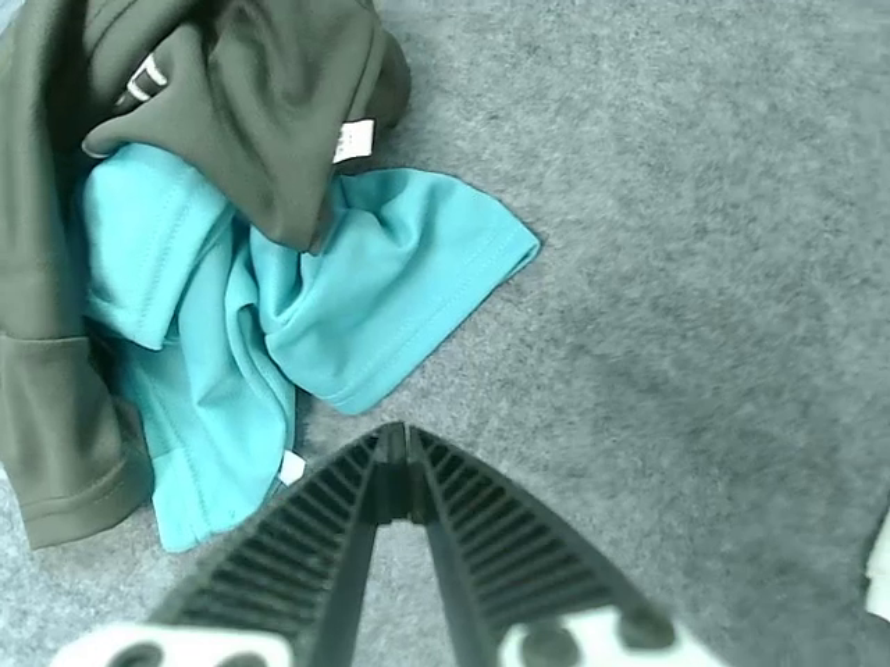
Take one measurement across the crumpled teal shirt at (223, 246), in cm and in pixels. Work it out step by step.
True size ≈ 12.7 cm
Endpoints: (136, 146), (365, 409)
Size in the image = √((365 − 136)² + (409 − 146)²) = 349 px
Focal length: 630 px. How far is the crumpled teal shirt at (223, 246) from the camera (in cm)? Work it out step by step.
Depth = focal length × true size ÷ size in the image = 630 × 12.7 ÷ 349 = 22.9 cm
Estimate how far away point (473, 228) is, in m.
0.264
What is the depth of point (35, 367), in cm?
21.9
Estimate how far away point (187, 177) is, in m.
0.209
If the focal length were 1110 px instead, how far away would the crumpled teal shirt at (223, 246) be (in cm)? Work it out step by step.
Depth = focal length × true size ÷ size in the image = 1110 × 12.7 ÷ 349 = 40.4 cm
